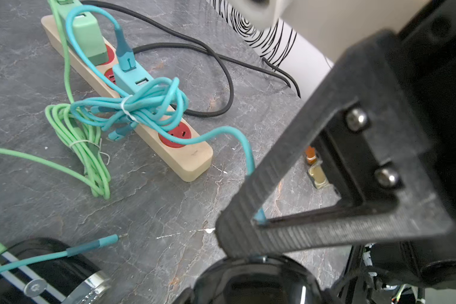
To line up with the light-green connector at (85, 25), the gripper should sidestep left.
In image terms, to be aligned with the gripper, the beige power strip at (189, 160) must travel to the right.
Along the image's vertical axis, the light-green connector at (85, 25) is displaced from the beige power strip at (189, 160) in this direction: up.
